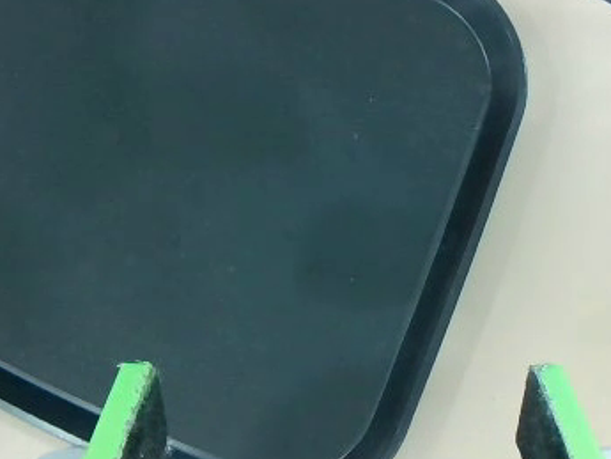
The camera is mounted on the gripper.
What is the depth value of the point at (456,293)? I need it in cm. Estimated at 27.3cm.
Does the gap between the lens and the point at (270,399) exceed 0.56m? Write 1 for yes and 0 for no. 0
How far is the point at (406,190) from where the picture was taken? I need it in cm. Depth: 28.8cm.
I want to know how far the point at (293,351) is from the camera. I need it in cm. It's 28.2cm away.
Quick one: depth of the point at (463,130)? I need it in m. The camera is 0.290m from the point at (463,130).
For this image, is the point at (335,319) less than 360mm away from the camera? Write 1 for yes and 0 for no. 1
